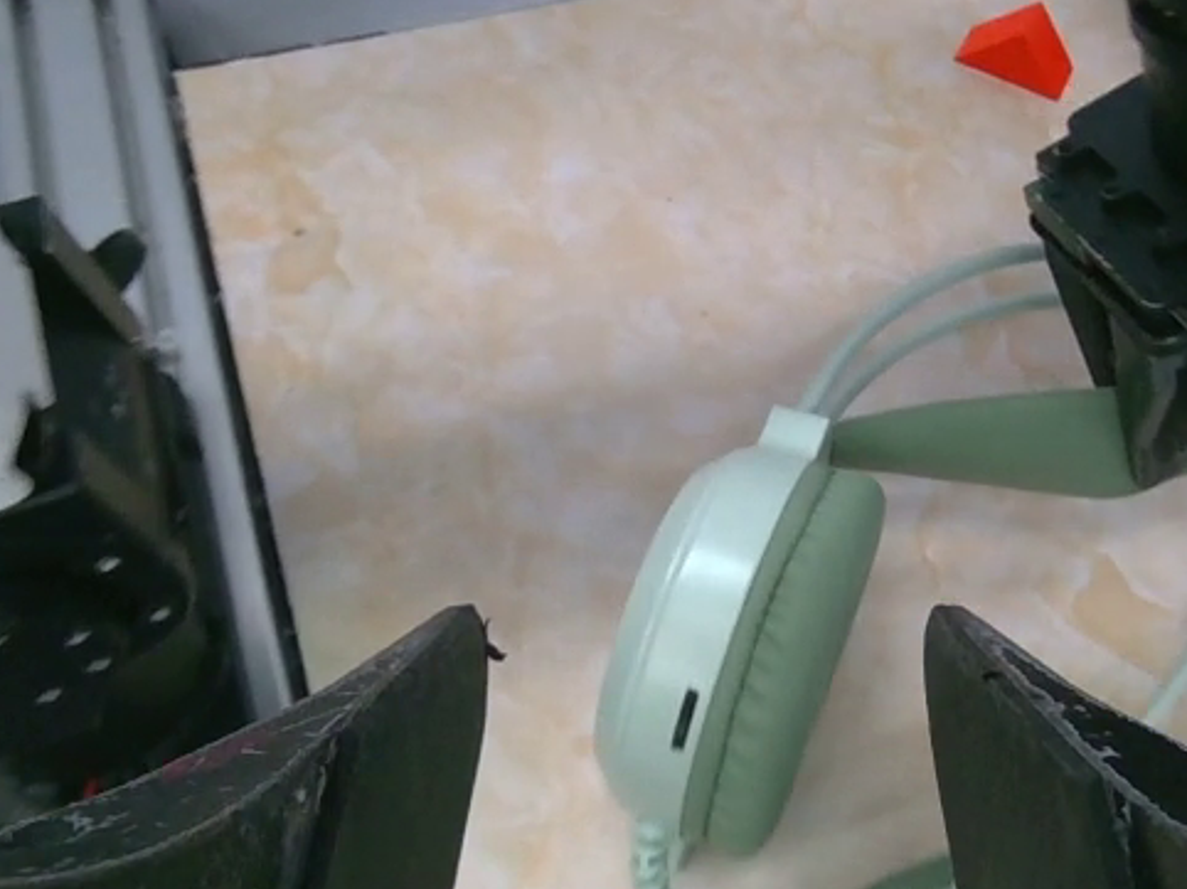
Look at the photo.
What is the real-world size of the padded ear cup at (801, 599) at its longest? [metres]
about 0.092 m
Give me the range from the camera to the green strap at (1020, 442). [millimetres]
about 281 mm
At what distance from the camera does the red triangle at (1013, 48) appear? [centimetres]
about 45.0 cm
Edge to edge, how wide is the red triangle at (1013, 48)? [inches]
about 1.7 in
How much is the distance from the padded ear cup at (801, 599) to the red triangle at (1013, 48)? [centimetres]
about 32.0 cm
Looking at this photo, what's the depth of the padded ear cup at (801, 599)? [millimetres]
about 233 mm
